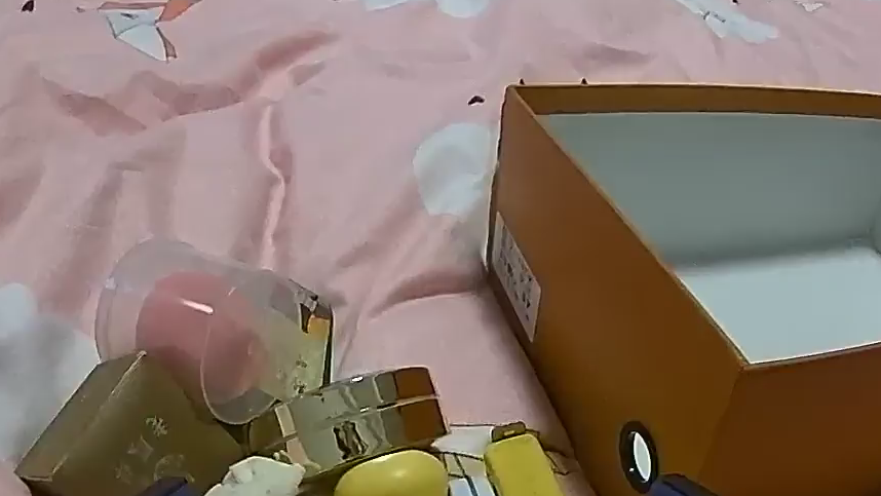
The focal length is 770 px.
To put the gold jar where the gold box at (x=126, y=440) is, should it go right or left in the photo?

left

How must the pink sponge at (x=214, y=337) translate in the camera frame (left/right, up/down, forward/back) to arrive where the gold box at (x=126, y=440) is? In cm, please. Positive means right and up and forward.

(-2.3, -3.3, -3.0)

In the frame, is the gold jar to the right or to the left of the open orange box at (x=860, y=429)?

left

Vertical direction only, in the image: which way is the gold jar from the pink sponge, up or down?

down

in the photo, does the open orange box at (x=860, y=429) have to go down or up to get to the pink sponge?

up

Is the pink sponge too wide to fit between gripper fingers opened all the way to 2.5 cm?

yes

